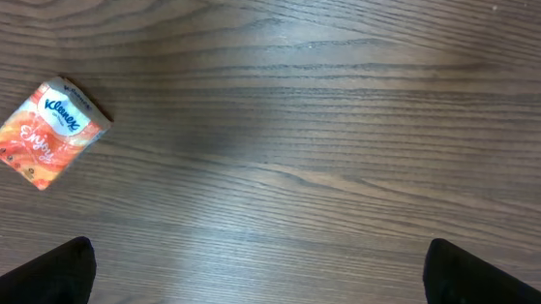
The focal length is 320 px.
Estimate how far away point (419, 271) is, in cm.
32.9
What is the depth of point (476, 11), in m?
0.248
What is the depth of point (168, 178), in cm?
27.9
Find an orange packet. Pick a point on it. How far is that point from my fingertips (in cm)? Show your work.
Where the fingertips would meet: at (252, 256), depth ≈ 9.5 cm
Orange packet: at (45, 132), depth ≈ 23.1 cm
Forward = object depth − fingertip depth = 23.1 − 9.5 = 13.6 cm
Right of the fingertips ≈ -15.5 cm
Down from the fingertips ≈ -4.4 cm
Straight-line distance = √(forward² + right² + down²) = √(13.6² + (-15.5)² + (-4.4)²) = 21.1 cm
